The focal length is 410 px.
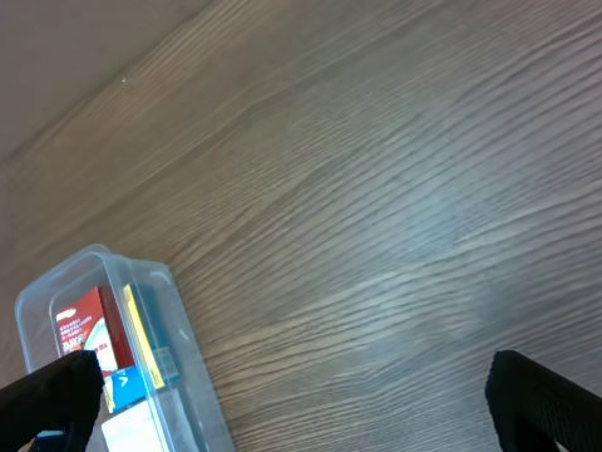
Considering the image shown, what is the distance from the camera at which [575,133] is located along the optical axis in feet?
1.085

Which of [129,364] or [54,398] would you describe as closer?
[54,398]

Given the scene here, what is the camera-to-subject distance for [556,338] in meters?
0.319

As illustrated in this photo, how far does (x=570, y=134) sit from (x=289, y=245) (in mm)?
259

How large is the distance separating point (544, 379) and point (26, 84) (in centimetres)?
67.1

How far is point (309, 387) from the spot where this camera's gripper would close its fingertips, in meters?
0.313

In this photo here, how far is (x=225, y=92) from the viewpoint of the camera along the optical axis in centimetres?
45.9

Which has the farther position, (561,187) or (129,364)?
(129,364)

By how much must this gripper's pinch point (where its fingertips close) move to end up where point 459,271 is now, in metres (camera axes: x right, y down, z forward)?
(0.138, 0.004, 0.255)

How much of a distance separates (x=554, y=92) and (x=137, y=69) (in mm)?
464

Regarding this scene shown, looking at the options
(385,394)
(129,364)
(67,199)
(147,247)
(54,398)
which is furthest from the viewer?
(67,199)

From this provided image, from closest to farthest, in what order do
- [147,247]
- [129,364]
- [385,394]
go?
[385,394] < [129,364] < [147,247]

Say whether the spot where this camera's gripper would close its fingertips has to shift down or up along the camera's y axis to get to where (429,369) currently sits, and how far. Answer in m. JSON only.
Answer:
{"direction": "down", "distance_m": 0.088}

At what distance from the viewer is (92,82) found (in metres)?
0.535

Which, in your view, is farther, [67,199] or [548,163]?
[67,199]

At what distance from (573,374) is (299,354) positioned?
22.4 cm

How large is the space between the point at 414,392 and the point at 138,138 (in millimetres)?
418

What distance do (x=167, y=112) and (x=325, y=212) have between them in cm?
24.0

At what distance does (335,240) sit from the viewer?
392 mm

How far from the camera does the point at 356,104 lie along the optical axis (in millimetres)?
401

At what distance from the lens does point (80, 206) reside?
52.3 cm

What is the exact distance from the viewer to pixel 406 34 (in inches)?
15.37

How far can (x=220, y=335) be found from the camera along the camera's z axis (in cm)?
42.6

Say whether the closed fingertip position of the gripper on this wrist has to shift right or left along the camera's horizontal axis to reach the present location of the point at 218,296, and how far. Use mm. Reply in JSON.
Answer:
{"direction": "left", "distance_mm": 85}

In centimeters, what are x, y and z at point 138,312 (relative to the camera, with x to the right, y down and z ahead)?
(-17.0, 9.0, 42.0)

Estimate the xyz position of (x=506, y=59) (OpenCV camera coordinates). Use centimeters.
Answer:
(17.8, -14.4, 35.6)

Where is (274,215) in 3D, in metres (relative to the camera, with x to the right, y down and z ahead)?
(-0.028, -0.011, 0.419)
